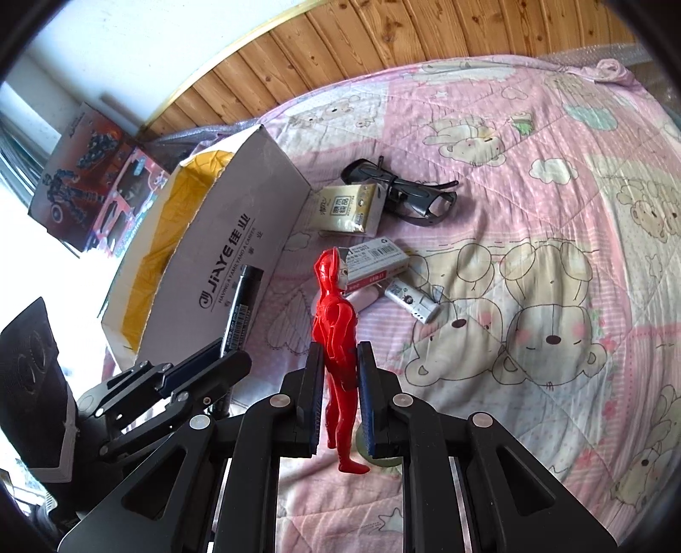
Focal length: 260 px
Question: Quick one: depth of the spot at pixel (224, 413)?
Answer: Around 15.0 centimetres.

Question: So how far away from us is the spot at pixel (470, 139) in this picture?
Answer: Roughly 26.4 centimetres from the viewpoint.

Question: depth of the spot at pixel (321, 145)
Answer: That's 38.8 centimetres.

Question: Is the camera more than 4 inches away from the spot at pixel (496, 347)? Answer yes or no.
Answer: yes

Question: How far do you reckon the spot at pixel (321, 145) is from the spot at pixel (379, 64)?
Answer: About 25.3 centimetres apart.

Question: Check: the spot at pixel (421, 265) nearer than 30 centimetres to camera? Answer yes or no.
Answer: yes

